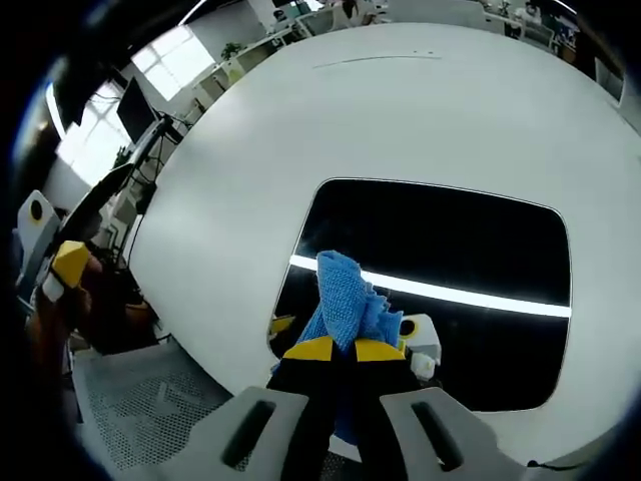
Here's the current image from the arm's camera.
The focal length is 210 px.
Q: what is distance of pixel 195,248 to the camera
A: 229 millimeters
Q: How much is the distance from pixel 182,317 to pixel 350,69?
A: 491 millimeters
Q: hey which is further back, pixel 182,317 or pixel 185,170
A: pixel 185,170
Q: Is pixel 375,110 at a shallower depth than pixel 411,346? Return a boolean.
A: false
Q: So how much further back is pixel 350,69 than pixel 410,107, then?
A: 101 millimeters
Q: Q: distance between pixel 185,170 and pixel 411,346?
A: 498 millimeters
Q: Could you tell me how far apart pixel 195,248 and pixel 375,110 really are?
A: 285 millimeters
